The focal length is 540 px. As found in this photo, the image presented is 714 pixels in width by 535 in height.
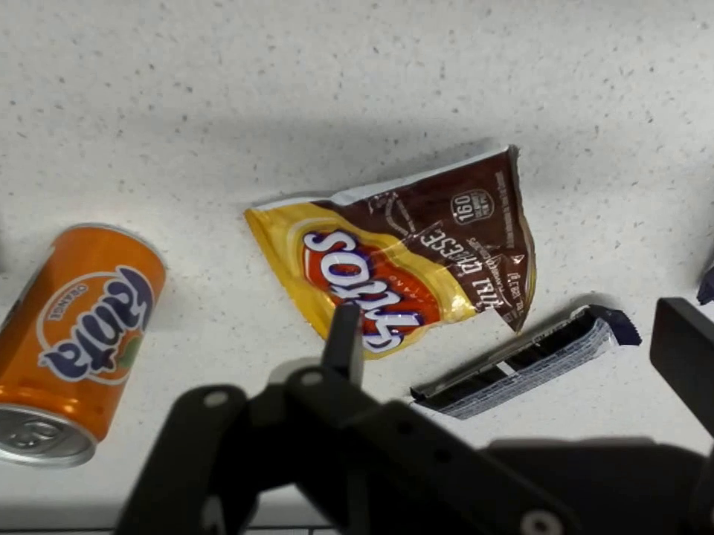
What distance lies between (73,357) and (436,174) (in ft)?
0.562

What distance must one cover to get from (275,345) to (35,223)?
14.8cm

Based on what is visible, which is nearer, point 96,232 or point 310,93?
point 310,93

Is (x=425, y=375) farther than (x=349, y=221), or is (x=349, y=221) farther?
(x=425, y=375)

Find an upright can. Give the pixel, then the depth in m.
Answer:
[70,335], 0.241 m

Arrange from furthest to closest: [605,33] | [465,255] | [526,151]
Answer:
1. [465,255]
2. [526,151]
3. [605,33]

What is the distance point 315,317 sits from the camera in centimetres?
31.3

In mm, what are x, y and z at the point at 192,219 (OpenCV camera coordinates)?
(-83, -24, 283)

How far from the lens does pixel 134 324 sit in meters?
0.268

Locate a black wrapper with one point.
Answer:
(526, 363)

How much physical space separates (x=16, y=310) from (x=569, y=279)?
27.6 cm

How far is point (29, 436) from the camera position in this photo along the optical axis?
9.24 inches

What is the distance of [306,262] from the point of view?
0.281 meters

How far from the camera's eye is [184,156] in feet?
0.839

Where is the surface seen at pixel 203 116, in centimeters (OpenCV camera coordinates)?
(-6.6, -6.5, 24.1)

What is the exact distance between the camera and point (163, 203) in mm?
277

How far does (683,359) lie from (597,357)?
0.243 metres

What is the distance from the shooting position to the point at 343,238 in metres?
0.269

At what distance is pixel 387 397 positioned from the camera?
0.401 metres
